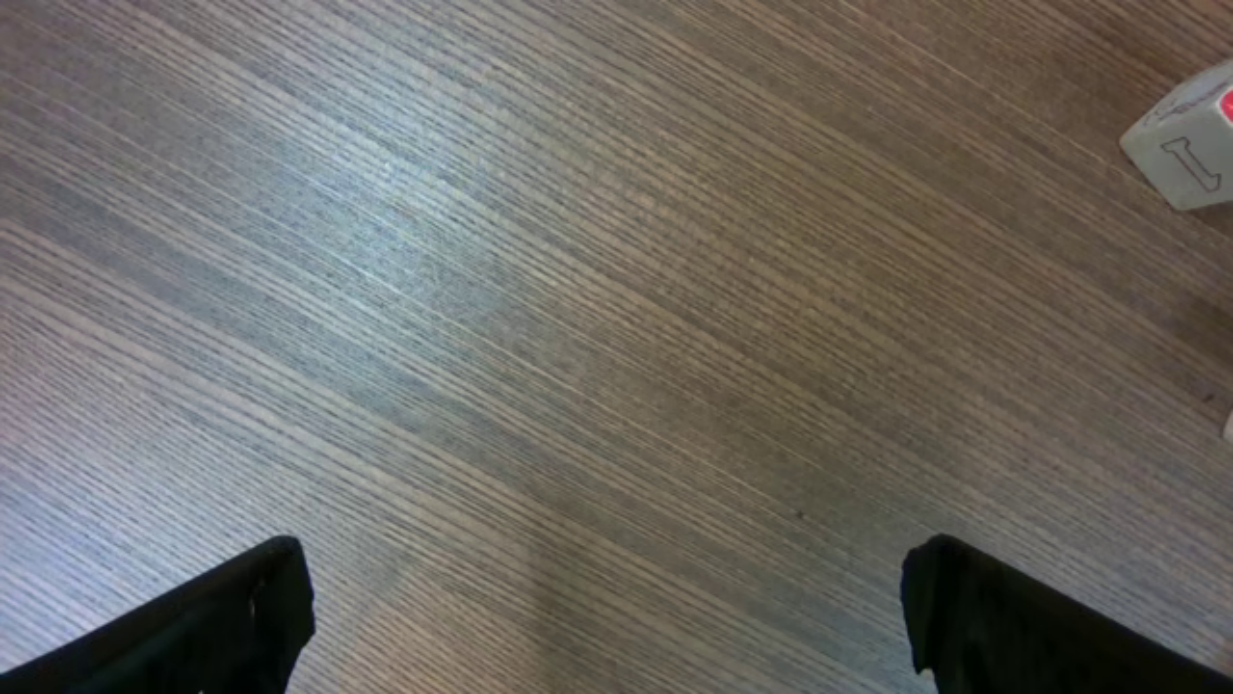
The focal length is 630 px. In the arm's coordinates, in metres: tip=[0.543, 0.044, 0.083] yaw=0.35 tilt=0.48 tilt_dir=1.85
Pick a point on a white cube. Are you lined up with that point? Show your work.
White cube: at (1180, 141)
Where the gripper would land: (603, 468)
Gap right in the picture ≈ 0.162 m
Gap up in the picture ≈ 0.096 m
Picture right, in the arm's axes = (cos(yaw), sin(yaw)) = (cos(0.35), sin(0.35)) = (0.939, 0.343)
Picture up, in the arm's axes = (-sin(yaw), cos(yaw)) = (-0.343, 0.939)
Move = gap right × picture right + gap up × picture up = 0.162 × (0.939, 0.343) + 0.096 × (-0.343, 0.939) = (0.119, 0.146) m
Target = tip + move = (0.543, 0.044) + (0.119, 0.146) = (0.662, 0.190) m
Distance to move = √(0.119² + 0.146²) = 0.188 m
Lined up (within 0.02 m)? 0.188 ≥ 0.02, so no
